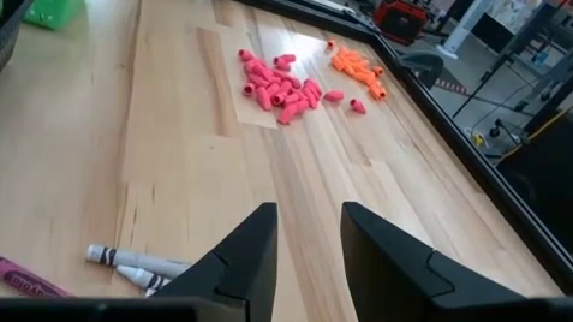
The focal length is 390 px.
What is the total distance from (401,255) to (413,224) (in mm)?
291

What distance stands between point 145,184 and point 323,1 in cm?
58.0

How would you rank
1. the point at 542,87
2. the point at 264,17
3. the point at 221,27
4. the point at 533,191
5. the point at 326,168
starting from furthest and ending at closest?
the point at 542,87 → the point at 533,191 → the point at 264,17 → the point at 221,27 → the point at 326,168

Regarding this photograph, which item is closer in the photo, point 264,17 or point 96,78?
point 96,78

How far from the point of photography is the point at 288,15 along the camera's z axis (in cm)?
61.6

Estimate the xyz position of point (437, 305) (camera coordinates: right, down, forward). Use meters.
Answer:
(0.022, 0.021, 0.058)

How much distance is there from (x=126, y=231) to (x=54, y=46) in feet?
0.648

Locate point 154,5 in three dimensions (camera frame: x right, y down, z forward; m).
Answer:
(-0.158, -0.186, 0.455)

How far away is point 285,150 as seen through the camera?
349mm

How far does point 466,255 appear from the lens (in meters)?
0.345

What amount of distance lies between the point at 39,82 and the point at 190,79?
0.421 ft

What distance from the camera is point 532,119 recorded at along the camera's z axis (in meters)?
2.770

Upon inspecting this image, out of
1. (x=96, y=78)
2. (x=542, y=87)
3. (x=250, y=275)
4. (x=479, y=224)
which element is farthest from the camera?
(x=542, y=87)

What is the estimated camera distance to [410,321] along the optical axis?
0.067m

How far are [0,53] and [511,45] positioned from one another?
394.9 centimetres

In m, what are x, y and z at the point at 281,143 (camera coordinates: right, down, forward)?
(-0.005, -0.016, 0.354)

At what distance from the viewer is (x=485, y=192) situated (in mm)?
447

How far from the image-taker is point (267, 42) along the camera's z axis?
509 millimetres

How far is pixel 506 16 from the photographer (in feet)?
12.658

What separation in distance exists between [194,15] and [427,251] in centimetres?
47.2

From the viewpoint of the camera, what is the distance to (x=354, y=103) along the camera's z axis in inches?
18.22

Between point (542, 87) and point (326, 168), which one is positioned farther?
point (542, 87)

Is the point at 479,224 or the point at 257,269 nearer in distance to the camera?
the point at 257,269
